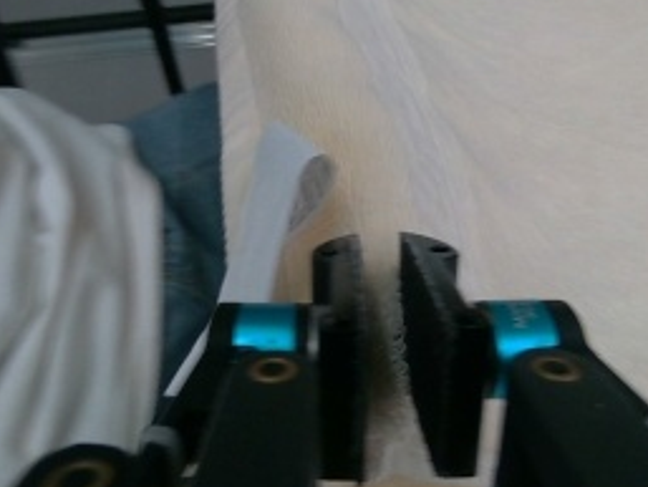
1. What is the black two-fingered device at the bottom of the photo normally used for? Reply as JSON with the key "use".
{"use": "gripping and picking up objects"}
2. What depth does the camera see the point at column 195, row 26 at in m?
1.375 m
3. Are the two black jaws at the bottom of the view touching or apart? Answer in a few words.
Slightly apart
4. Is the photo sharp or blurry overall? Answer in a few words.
Somewhat blurry
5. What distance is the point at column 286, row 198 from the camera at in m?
0.162 m
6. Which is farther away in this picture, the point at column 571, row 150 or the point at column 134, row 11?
the point at column 134, row 11
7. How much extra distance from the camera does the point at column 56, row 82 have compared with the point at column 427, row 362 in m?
1.271 m
